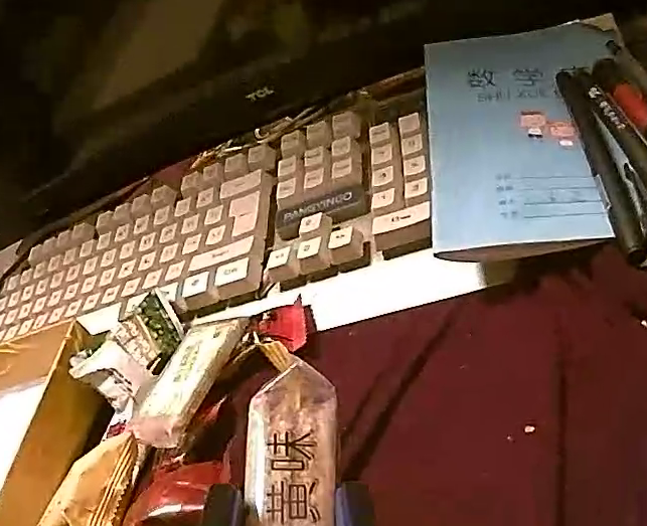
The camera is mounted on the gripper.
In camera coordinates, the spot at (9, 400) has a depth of 16.1 in.
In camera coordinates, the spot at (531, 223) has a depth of 10.2 in.
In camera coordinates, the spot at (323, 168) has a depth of 14.7 in.
